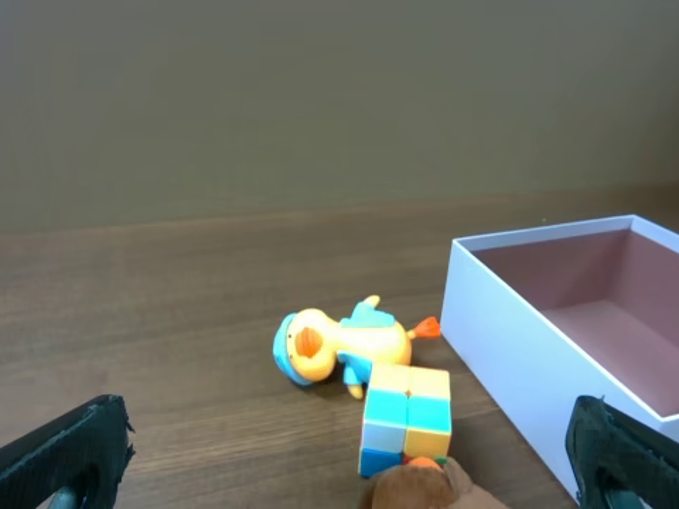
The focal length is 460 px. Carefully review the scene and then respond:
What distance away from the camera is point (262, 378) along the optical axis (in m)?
0.353

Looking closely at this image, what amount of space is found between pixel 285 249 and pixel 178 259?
0.117m

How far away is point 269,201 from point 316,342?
0.339 metres

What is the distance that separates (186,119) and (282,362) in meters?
0.355

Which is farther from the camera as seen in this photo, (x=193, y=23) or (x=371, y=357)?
(x=193, y=23)

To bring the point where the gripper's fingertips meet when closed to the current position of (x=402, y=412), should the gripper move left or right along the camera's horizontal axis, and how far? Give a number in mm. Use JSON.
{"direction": "right", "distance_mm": 34}

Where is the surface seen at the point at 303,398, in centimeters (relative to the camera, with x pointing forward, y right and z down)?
(33.5, -2.6, 10.5)

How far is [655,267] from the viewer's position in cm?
39.3

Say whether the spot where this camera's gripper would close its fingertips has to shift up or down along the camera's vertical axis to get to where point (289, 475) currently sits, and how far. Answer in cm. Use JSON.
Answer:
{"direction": "down", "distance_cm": 10.1}

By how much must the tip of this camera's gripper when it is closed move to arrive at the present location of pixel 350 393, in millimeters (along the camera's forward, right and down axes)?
(243, 6, 69)

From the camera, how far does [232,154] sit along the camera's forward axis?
58.4cm

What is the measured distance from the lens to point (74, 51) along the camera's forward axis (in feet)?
1.615

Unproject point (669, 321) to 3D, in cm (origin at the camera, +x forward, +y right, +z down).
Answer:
(38.9, 28.7, 5.9)

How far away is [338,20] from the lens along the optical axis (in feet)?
1.756

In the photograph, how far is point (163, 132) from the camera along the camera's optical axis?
0.553m

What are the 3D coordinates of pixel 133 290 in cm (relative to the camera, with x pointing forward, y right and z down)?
(45.6, -20.3, 3.6)

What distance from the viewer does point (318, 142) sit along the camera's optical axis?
0.601 m

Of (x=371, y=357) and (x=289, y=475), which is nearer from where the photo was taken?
(x=289, y=475)

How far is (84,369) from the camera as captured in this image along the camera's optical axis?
358 mm

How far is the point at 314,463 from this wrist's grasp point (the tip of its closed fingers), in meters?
0.216

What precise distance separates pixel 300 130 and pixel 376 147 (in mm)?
107

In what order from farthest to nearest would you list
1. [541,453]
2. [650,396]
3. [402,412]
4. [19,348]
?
[19,348], [650,396], [541,453], [402,412]

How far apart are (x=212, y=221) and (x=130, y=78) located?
0.189 meters

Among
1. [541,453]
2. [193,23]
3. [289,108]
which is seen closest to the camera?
[541,453]

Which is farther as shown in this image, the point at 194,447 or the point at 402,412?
the point at 194,447

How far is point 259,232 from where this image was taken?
1.889 ft

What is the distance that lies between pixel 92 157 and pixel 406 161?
0.398 m
